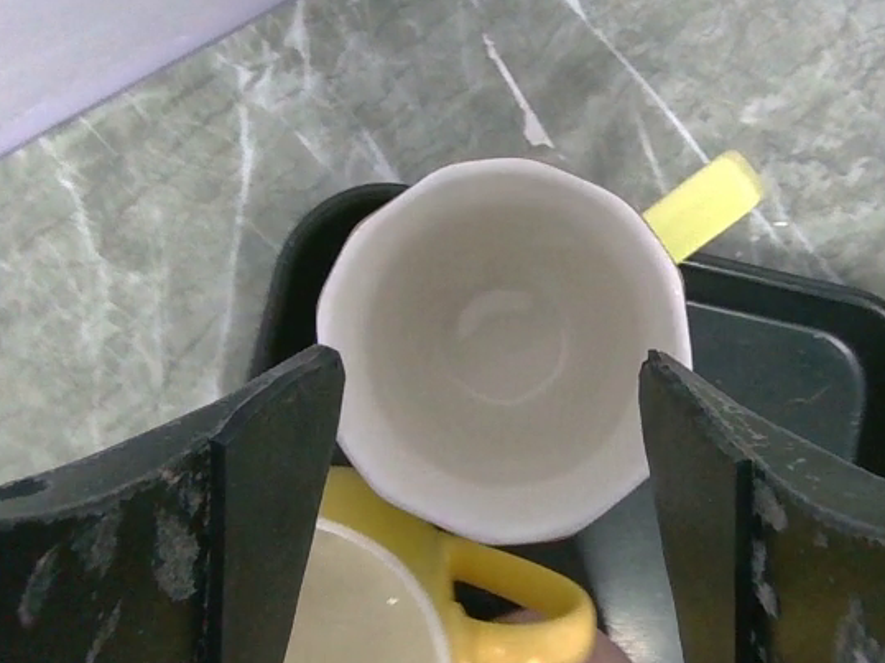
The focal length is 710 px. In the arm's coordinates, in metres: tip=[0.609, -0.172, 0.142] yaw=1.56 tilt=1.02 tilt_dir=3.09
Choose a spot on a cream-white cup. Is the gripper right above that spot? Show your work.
Cream-white cup: pixel (500, 298)
Where the gripper would land: (484, 362)
Error right in the image ≈ 0.005 m
Error up in the image ≈ 0.016 m
Image right, in the arm's axes = (cos(yaw), sin(yaw)) = (cos(1.56), sin(1.56)) = (0.011, 1.000)
Image up, in the arm's axes = (-sin(yaw), cos(yaw)) = (-1.000, 0.011)
Move = error right * image right + error up * image up = 0.005 * (0.011, 1.000) + 0.016 * (-1.000, 0.011) = (-0.016, 0.005) m
Target = tip + move = (0.609, -0.172) + (-0.016, 0.005) = (0.593, -0.167) m
Distance to move = sqrt((-0.016)^2 + 0.005^2) = 0.017 m
Lined up (within 0.02 m)? 0.017 < 0.02, so yes
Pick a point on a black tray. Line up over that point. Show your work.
Black tray: pixel (806, 347)
Where the gripper would land: (484, 362)
Error right in the image ≈ 0.128 m
Error up in the image ≈ 0.007 m
Image right, in the arm's axes = (cos(yaw), sin(yaw)) = (cos(1.56), sin(1.56)) = (0.011, 1.000)
Image up, in the arm's axes = (-sin(yaw), cos(yaw)) = (-1.000, 0.011)
Move = error right * image right + error up * image up = 0.128 * (0.011, 1.000) + 0.007 * (-1.000, 0.011) = (-0.006, 0.128) m
Target = tip + move = (0.609, -0.172) + (-0.006, 0.128) = (0.603, -0.044) m
Distance to move = sqrt((-0.006)^2 + 0.128^2) = 0.128 m
Lined up before the move (within 0.02 m)? 0.128 >= 0.02, so no
